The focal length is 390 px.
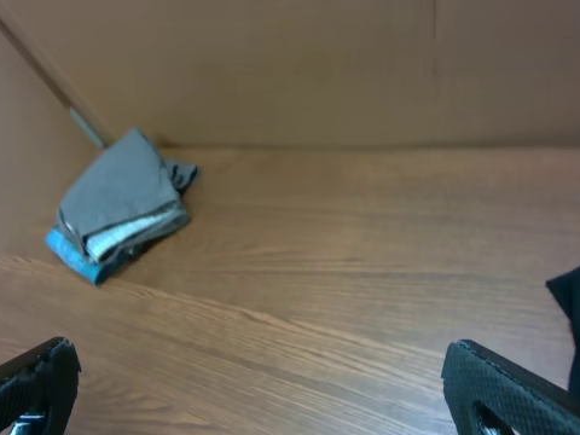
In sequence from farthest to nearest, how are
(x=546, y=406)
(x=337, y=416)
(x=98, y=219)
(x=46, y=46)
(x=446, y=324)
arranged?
(x=46, y=46), (x=98, y=219), (x=446, y=324), (x=337, y=416), (x=546, y=406)

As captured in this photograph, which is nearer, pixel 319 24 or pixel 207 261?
pixel 319 24

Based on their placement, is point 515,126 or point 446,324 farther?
point 515,126

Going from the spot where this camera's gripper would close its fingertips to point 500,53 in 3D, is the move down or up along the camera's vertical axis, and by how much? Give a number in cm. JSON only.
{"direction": "up", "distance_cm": 25.7}

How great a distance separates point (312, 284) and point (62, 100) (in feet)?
2.915

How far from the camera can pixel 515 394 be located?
7.3cm

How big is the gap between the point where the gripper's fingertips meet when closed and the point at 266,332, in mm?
491

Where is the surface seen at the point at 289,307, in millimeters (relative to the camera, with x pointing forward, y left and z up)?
(583, 2, -133)

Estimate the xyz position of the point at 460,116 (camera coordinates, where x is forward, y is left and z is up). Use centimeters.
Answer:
(65.3, -27.5, 16.3)

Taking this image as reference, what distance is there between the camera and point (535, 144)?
65.8 cm

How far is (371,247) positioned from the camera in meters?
0.615

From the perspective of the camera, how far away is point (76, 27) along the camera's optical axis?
74.5cm

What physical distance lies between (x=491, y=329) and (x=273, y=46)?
1.692ft

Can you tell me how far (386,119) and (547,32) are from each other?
250mm

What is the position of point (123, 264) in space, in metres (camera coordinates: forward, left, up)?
(0.745, 0.326, -0.091)

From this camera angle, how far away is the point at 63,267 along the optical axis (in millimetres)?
791

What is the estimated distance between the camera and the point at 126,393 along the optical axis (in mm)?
561

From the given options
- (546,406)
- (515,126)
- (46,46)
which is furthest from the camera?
(46,46)

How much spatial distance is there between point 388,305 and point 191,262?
1.145 ft

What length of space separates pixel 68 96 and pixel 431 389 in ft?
3.377

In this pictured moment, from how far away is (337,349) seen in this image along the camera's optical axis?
52.3 cm

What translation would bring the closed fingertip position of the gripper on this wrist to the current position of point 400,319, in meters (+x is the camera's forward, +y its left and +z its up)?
(0.433, -0.152, -0.100)

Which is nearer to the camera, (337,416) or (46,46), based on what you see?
(337,416)

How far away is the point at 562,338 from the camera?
0.463 m

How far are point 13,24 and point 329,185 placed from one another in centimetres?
77.3

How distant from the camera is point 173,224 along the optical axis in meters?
0.749

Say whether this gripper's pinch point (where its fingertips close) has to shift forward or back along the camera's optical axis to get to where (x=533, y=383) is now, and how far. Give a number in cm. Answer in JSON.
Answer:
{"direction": "back", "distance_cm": 2.3}
